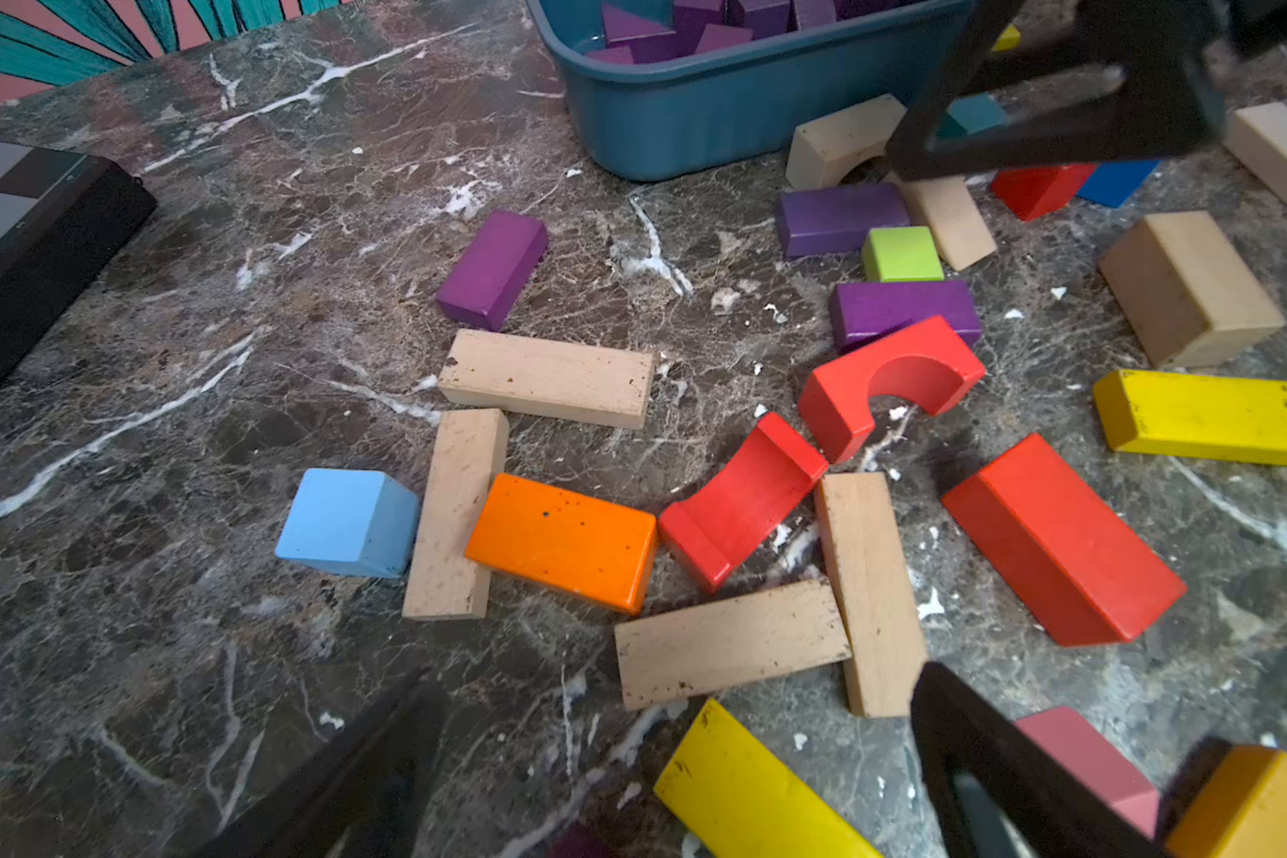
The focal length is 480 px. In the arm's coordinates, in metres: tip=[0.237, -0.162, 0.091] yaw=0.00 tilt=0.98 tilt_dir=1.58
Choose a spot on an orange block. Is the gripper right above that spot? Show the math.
Orange block: pixel (565, 538)
Spot straight below the gripper: (677, 693)
Error right in the picture ~ -0.037 m
Error up in the picture ~ 0.042 m
Picture right, in the arm's axes = (cos(yaw), sin(yaw)) = (cos(0.00), sin(0.00)) = (1.000, 0.000)
Picture up, in the arm's axes = (-sin(yaw), cos(yaw)) = (0.000, 1.000)
Move = error right * picture right + error up * picture up = -0.037 * (1.000, 0.000) + 0.042 * (0.000, 1.000) = (-0.037, 0.042) m
Goal = tip + move = (0.237, -0.162) + (-0.037, 0.042) = (0.200, -0.120) m
Length of the move = sqrt((-0.037)**2 + 0.042**2) = 0.056 m
Lined up (within 0.02 m)? 0.056 >= 0.02, so no
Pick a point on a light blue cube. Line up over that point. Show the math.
Light blue cube: pixel (345, 520)
Spot straight below the gripper: (677, 693)
Error right in the picture ~ -0.112 m
Error up in the picture ~ 0.048 m
Picture right, in the arm's axes = (cos(yaw), sin(yaw)) = (cos(0.00), sin(0.00)) = (1.000, 0.000)
Picture up, in the arm's axes = (-sin(yaw), cos(yaw)) = (0.000, 1.000)
Move = error right * picture right + error up * picture up = -0.112 * (1.000, 0.000) + 0.048 * (0.000, 1.000) = (-0.112, 0.048) m
Goal = tip + move = (0.237, -0.162) + (-0.112, 0.048) = (0.125, -0.114) m
Length of the move = sqrt((-0.112)**2 + 0.048**2) = 0.122 m
Lined up before moving (within 0.02 m)? 0.122 >= 0.02, so no
